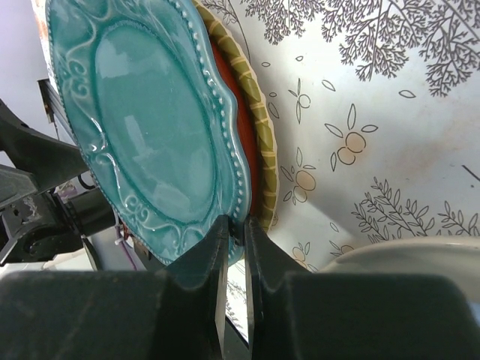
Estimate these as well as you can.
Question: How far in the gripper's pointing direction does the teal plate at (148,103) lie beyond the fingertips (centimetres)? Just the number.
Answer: 7.8

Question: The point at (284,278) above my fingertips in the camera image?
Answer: no

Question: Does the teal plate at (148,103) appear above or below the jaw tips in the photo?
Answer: above

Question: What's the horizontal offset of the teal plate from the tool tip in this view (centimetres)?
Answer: 5.7 left

